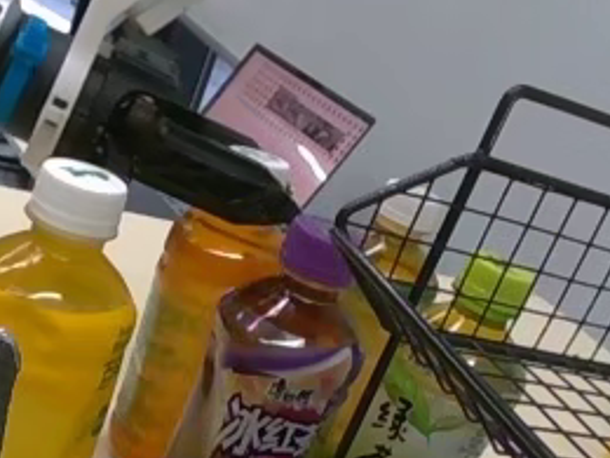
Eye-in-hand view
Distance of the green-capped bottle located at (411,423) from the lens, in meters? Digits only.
0.378
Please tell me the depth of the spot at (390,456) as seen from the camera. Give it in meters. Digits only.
0.385
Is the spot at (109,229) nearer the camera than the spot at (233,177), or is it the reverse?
spot at (109,229)
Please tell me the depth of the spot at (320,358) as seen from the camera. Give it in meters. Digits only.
0.334
